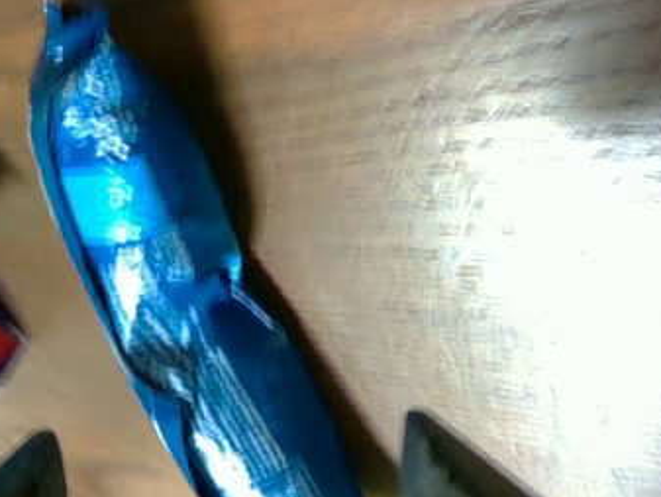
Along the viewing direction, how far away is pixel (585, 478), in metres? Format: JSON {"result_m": 0.158}
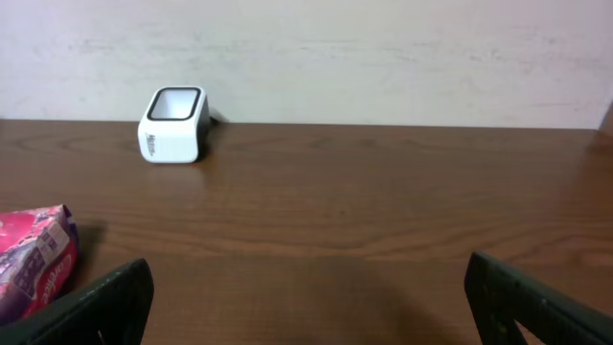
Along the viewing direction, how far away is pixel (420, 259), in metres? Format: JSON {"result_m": 0.314}
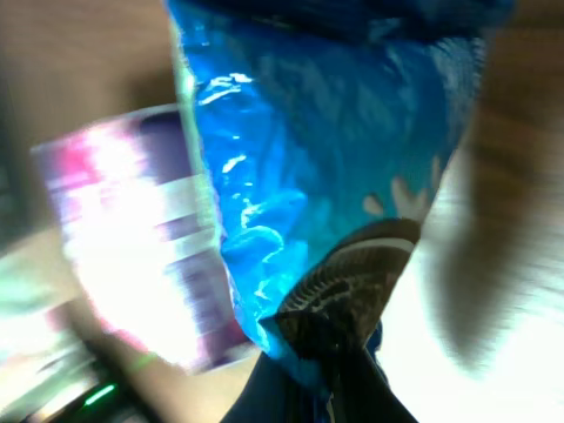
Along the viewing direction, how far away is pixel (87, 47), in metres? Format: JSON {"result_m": 0.258}
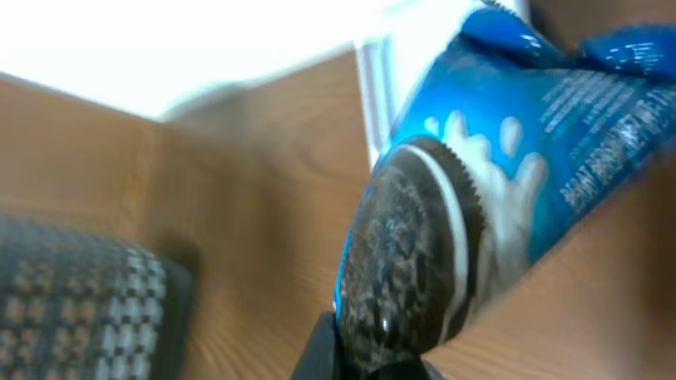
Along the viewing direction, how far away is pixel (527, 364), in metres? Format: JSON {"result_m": 0.211}
